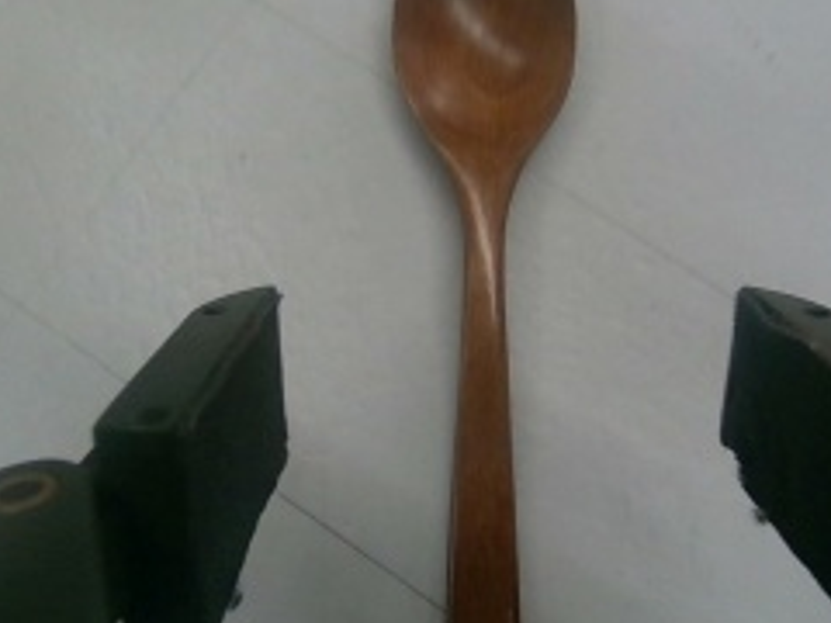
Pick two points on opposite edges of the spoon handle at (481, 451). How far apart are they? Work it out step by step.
Actual size: about 1.2 cm
Endpoints: (455, 451), (510, 451)
Size in pixels = 510 - 455 = 55 px
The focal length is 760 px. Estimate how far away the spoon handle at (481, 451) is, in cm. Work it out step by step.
Distance from the camera = focal length * actual size / size in pixels = 760 * 1.2 / 55 = 16.6 cm
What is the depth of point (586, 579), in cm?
16.5
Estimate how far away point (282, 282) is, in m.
0.175
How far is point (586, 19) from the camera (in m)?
0.182
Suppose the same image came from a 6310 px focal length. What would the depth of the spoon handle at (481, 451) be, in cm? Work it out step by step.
Distance from the camera = focal length * actual size / size in pixels = 6310 * 1.2 / 55 = 137.7 cm
